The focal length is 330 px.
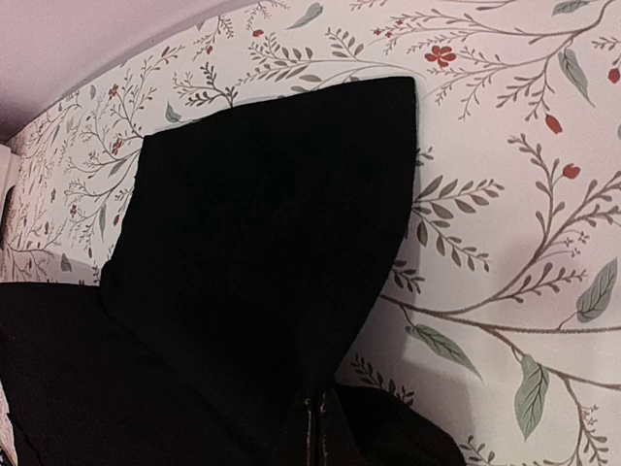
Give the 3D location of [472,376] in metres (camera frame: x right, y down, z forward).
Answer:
(0.069, 0.062, 0.122)

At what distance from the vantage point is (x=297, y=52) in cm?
18.0

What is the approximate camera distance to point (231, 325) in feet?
0.545

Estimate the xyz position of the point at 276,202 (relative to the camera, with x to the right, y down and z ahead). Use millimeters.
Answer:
(-19, -15, 168)

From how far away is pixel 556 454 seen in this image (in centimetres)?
9.7

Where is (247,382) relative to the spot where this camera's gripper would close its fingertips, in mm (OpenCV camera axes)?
(-34, 24, 59)

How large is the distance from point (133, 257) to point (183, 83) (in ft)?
0.442

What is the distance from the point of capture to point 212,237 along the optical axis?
183mm

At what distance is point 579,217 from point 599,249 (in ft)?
0.054

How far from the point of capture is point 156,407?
0.526 feet

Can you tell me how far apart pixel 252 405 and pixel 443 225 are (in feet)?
0.413

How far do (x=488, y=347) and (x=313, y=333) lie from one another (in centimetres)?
7.8

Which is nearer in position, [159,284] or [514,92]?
[514,92]

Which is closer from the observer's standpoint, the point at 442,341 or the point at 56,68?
the point at 442,341

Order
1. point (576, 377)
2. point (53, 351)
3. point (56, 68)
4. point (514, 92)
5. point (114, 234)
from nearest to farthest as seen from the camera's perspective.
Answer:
point (576, 377)
point (514, 92)
point (53, 351)
point (114, 234)
point (56, 68)

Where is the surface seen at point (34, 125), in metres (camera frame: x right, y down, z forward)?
(-0.459, -0.174, 0.392)

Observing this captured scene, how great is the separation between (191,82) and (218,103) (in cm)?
4.2

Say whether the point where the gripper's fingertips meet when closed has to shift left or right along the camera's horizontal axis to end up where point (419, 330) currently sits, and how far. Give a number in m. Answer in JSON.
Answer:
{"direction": "right", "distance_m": 0.045}

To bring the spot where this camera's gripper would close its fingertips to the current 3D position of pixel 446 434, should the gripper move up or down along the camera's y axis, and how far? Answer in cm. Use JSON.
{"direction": "down", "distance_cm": 3.9}

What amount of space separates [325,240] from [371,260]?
0.024m

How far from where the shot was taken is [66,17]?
0.217 meters

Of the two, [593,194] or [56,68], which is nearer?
[593,194]

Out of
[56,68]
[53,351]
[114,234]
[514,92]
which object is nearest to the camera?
[514,92]

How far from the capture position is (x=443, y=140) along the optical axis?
140 millimetres

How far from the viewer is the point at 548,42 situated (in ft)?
0.394

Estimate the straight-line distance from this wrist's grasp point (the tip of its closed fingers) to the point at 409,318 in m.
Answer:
0.062

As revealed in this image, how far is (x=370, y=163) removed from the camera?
150 mm
